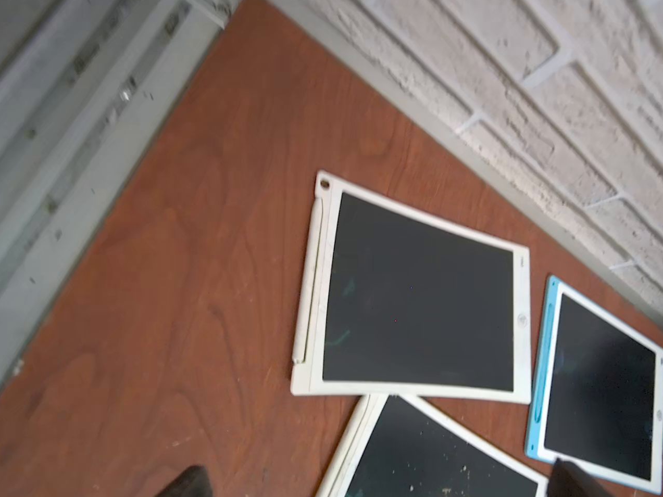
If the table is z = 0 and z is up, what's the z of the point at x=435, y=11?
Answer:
5.6 cm.
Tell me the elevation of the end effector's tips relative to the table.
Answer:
17.0 cm.
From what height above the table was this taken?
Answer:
25.8 cm.
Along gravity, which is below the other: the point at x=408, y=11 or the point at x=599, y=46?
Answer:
The point at x=408, y=11.
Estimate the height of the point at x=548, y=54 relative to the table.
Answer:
9.9 cm.
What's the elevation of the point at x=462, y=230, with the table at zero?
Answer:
0.0 cm.
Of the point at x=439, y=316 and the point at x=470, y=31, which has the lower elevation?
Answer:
The point at x=439, y=316.
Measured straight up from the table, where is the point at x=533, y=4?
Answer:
11.3 cm.
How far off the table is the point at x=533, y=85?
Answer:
7.4 cm.
